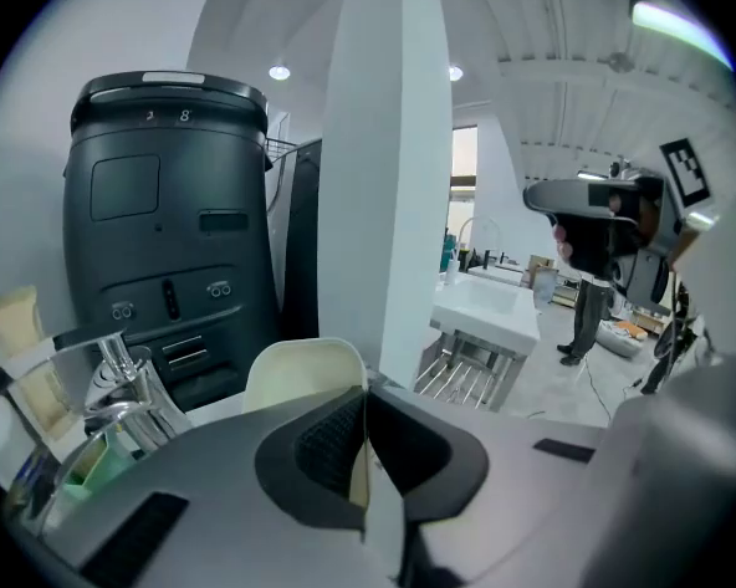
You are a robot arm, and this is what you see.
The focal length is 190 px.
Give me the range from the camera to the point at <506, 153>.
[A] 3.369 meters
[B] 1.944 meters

[A] 3.369 meters

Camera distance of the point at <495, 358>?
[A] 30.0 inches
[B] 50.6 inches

[B] 50.6 inches

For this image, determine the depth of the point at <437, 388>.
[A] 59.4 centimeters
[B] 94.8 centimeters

[B] 94.8 centimeters

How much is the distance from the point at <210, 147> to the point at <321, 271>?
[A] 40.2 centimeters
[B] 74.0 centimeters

[A] 40.2 centimeters

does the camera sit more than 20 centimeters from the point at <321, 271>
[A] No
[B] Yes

[B] Yes

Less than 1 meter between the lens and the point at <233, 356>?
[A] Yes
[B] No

[A] Yes

